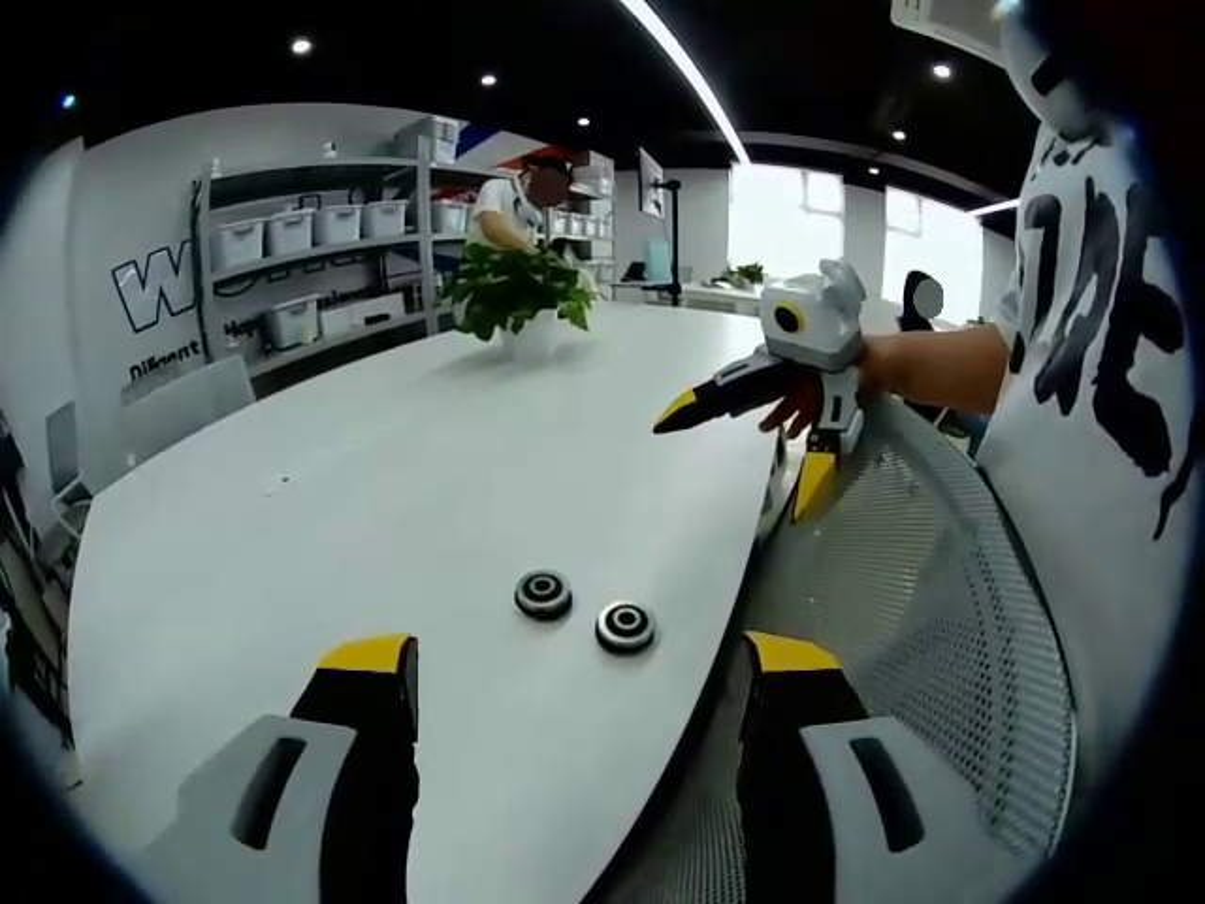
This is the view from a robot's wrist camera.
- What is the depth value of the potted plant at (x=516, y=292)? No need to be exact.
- 85 cm
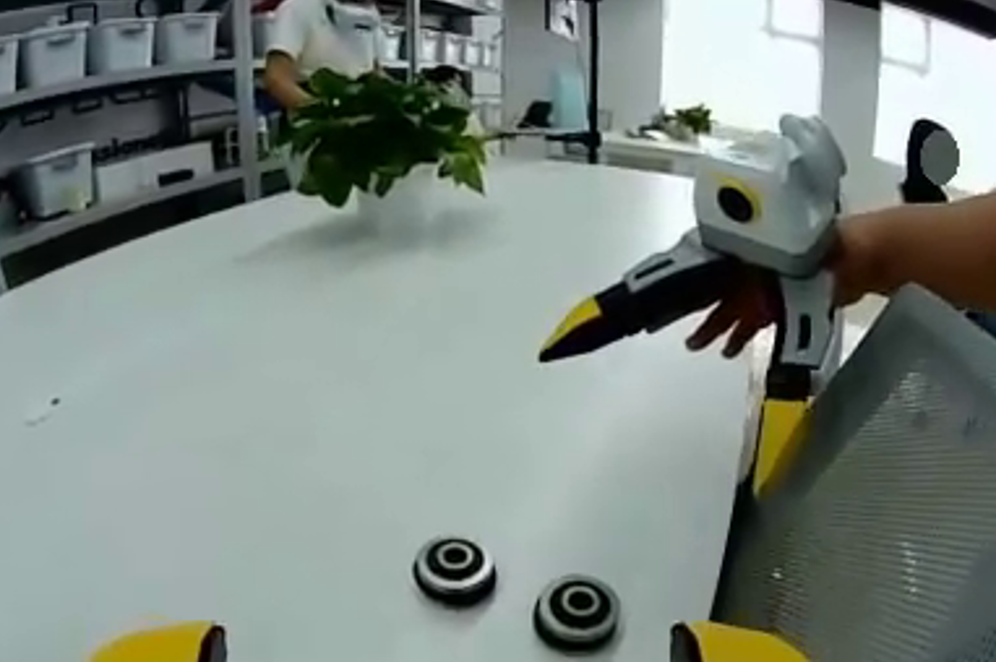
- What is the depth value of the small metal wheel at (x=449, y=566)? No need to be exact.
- 28 cm
